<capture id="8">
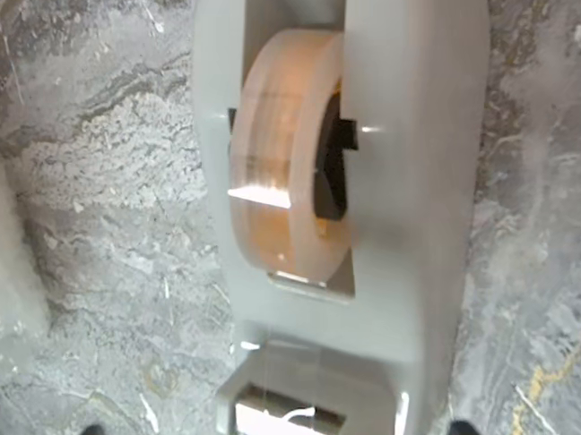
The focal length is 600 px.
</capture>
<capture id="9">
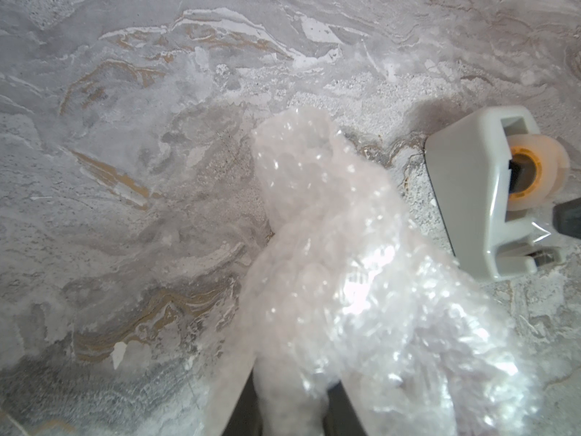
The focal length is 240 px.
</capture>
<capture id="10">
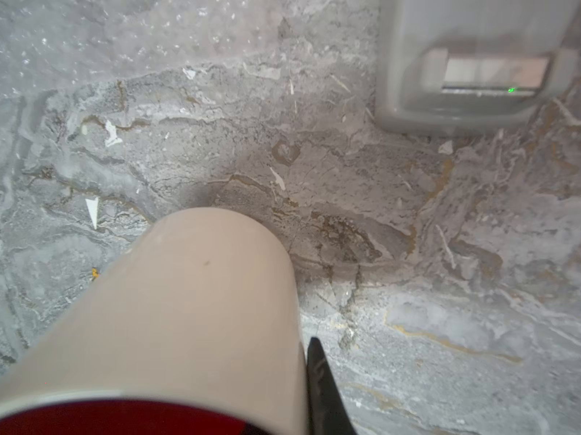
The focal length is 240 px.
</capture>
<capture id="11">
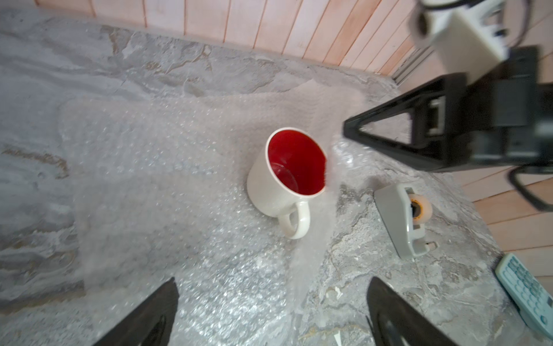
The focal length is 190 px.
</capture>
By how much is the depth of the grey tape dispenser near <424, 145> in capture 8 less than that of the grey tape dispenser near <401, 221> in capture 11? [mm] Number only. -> 195
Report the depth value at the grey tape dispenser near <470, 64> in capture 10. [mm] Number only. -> 67
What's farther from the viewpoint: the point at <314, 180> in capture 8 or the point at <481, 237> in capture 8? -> point at <481, 237> in capture 8
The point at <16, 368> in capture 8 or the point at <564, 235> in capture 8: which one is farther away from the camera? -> point at <16, 368> in capture 8
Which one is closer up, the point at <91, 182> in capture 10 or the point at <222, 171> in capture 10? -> point at <222, 171> in capture 10
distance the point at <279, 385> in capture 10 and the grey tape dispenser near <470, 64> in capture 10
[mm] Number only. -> 96
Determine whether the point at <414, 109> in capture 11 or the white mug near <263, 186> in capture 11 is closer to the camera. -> point at <414, 109> in capture 11
